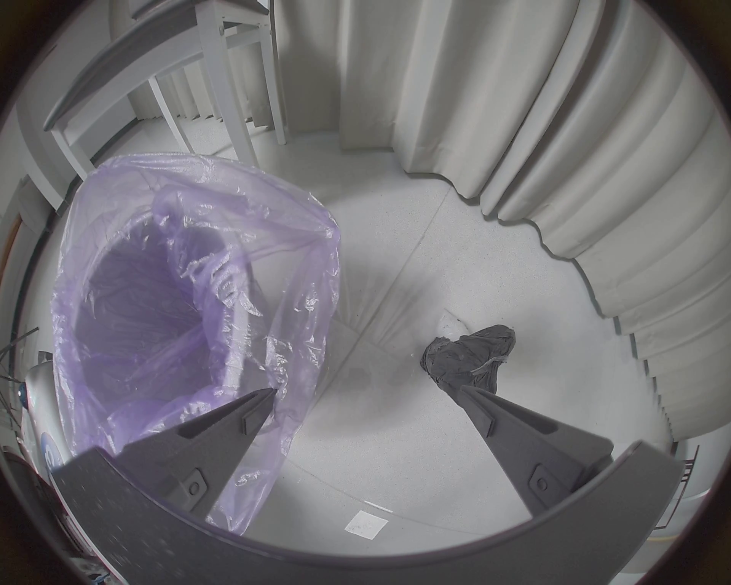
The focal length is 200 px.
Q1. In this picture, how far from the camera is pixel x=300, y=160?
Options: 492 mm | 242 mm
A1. 492 mm

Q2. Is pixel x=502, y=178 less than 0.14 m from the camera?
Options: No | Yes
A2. No

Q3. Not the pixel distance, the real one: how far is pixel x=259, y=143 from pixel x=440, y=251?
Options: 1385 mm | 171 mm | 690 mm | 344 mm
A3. 690 mm

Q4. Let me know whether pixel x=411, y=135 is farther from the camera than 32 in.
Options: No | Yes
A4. No

